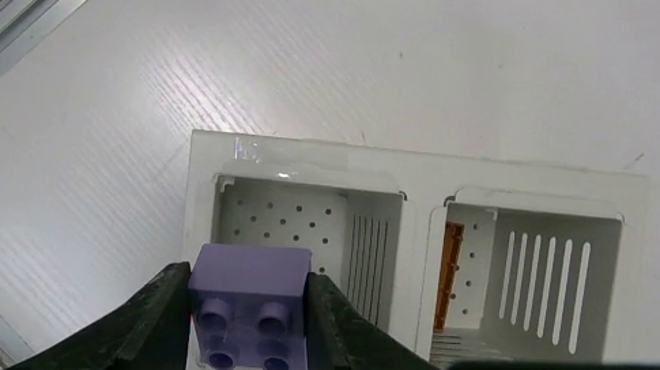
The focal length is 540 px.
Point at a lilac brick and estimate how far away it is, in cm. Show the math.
Location: (246, 286)
Endpoints: (245, 366), (251, 245)
Span in the image = √((251 − 245)² + (366 − 245)²) = 121 px
Real span ≈ 3.5 cm
Distance from the camera = focal length × real span / span in the image = 540 × 3.5 / 121 = 15.6 cm
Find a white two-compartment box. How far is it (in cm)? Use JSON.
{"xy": [539, 284], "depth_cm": 26.9}
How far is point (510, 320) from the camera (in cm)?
29.1
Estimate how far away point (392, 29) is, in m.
0.334
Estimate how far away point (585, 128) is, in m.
0.346
